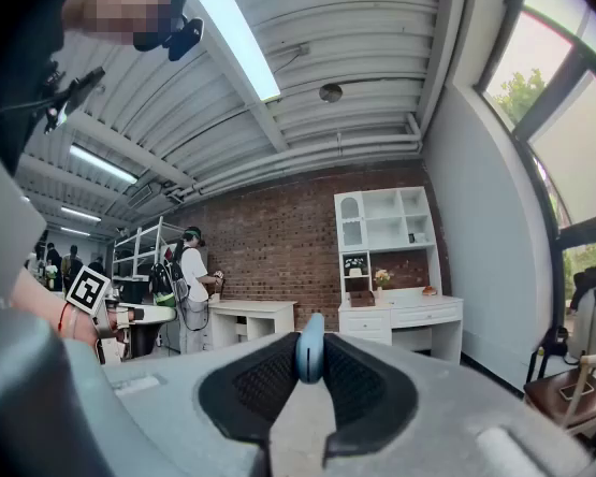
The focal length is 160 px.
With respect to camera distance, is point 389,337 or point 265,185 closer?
point 389,337

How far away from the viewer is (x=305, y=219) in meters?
2.173

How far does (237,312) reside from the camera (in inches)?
59.24

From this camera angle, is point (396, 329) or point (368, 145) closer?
point (396, 329)

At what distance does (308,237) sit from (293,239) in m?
0.207

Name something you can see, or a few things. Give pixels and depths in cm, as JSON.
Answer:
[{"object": "box", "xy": [362, 298], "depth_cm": 118.1}]

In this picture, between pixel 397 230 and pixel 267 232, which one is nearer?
pixel 397 230

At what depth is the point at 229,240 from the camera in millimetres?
2502

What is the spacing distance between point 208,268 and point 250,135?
2.136 meters

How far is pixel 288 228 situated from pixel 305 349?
2144 millimetres

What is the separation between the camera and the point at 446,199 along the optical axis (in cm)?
145.8

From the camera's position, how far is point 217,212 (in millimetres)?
2742

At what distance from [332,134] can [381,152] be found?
73.9 centimetres

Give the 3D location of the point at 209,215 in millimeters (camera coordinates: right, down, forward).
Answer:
(-1603, -434, 2792)

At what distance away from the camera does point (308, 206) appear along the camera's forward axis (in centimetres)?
220.5

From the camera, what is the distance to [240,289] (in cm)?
223.8

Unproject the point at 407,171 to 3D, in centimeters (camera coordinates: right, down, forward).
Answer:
(148.9, -95.9, 188.4)

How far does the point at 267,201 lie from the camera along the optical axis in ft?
8.002
